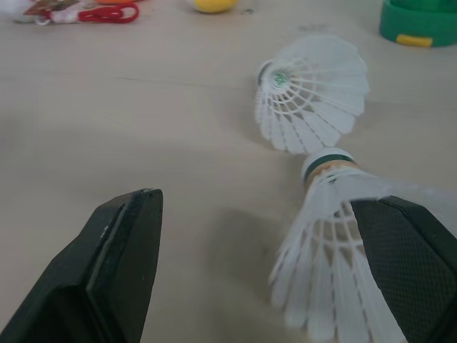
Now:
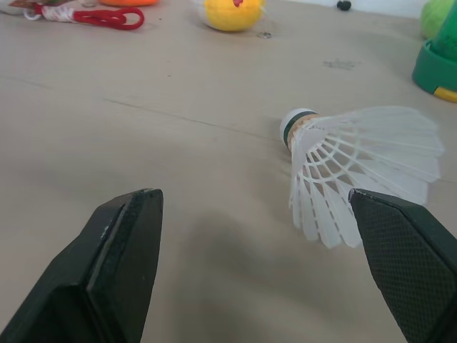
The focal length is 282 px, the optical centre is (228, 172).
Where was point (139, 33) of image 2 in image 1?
[136, 24]
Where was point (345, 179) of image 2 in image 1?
[309, 108]
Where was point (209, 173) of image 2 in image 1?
[202, 119]
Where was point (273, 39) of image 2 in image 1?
[254, 14]
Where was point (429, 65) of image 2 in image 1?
[388, 16]
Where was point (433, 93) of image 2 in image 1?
[395, 41]
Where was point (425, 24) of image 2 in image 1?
out of view
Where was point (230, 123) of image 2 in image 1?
[217, 84]
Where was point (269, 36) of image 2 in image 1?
[251, 11]
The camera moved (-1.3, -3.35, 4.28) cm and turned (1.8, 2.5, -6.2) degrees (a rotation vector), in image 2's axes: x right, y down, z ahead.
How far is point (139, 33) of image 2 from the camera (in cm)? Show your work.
In image 1: (136, 24)
Lens distortion: small
Corrected for the turn = (136, 24) rotated by (-1.8, -2.5, 6.2) degrees = (140, 24)
Shift in y = 24 − 33 = -9 px, too small to triangulate
Depth by eye ≈ 31.7 cm
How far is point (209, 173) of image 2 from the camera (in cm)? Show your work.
In image 1: (202, 119)
Lens distortion: small
Corrected for the turn = (202, 119) rotated by (-1.8, -2.5, 6.2) degrees = (195, 125)
Shift in y = 125 − 173 = -48 px
Pixels from centre = 125 − 172 = -47 px
Depth = (focal length × move down − pixels from centre × move ahead) ÷ shift = (282 × (-3.35) − (-47) × 4.28) ÷ (-48) = (-944.7 − (-201.16)) ÷ (-48) = -743.54 ÷ (-48) = 15.5 cm
